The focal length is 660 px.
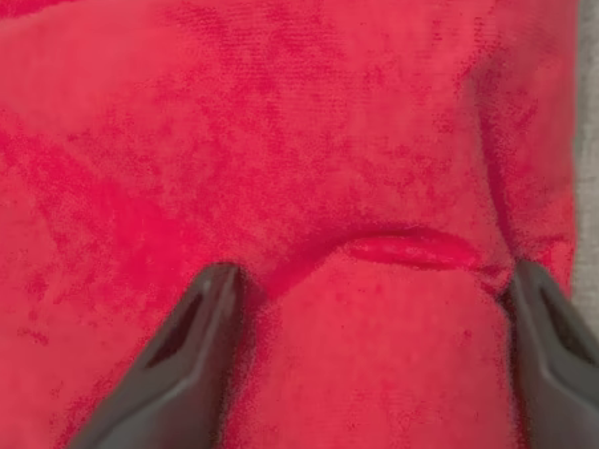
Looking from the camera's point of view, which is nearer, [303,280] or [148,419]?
[148,419]

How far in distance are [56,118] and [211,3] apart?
3.3 centimetres

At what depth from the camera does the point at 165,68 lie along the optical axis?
0.345ft

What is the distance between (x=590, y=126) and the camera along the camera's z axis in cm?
9.7

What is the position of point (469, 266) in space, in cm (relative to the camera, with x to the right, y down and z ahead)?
(2.5, 0.6, 9.6)

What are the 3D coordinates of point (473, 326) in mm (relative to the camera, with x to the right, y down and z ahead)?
(24, 14, 91)

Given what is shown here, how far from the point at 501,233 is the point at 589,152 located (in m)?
0.02

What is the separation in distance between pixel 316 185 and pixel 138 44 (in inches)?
1.46

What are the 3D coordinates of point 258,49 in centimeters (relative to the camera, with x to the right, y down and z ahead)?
(-0.6, -2.7, 10.2)

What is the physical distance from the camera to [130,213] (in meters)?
0.12

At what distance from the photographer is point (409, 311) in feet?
0.30

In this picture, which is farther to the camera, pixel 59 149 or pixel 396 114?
pixel 59 149

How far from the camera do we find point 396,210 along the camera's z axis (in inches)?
3.82

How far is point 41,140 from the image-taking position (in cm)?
11.6

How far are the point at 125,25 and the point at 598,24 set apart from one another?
75mm

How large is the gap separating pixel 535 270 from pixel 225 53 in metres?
0.06

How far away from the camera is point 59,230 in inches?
4.61

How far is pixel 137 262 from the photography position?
11.5 centimetres

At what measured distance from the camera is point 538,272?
93 mm

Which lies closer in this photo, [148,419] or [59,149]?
[148,419]
